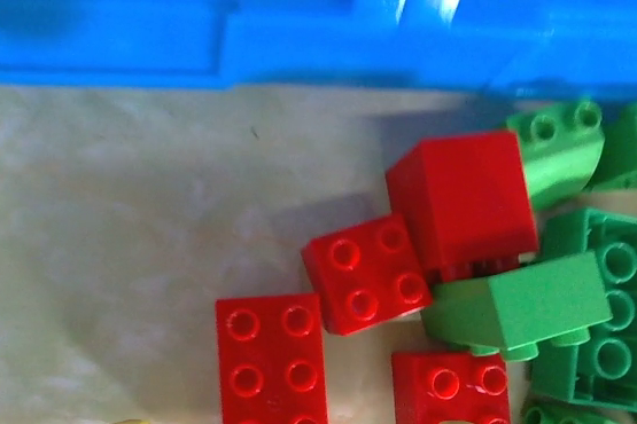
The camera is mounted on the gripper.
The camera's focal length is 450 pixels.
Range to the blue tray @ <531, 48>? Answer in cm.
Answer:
~13.0 centimeters.
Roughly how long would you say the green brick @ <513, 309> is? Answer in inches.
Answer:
~2.1 inches.
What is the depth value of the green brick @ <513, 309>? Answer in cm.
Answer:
~11.5 centimeters.
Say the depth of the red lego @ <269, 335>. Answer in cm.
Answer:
~13.2 centimeters.
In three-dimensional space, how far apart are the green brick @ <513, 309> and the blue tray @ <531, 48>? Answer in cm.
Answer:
~7.7 centimeters.
